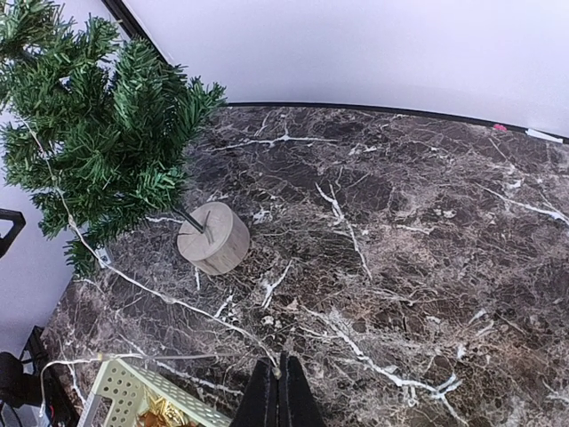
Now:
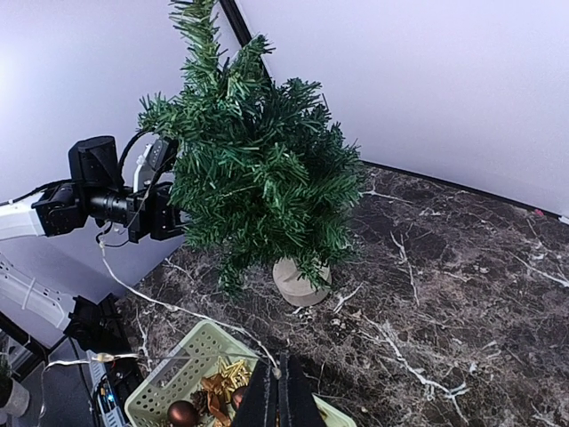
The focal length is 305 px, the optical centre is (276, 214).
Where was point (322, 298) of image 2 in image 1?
[244, 289]
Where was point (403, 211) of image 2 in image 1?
[327, 153]
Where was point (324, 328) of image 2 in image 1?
[256, 331]
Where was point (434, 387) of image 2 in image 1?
[414, 388]
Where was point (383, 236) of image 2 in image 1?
[307, 191]
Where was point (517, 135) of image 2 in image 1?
[460, 35]
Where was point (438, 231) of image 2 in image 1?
[378, 172]
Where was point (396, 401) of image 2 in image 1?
[369, 415]
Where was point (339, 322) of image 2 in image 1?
[272, 320]
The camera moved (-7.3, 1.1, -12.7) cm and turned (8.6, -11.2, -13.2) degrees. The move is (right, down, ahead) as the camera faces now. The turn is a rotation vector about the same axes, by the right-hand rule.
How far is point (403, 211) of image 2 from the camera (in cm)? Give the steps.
Same point in image 1: (327, 153)
Lens distortion: too large to triangulate
Depth by eye ≈ 57.6 cm
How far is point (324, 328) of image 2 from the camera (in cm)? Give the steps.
Same point in image 1: (256, 331)
Lens distortion: too large to triangulate
Depth by eye ≈ 45.5 cm
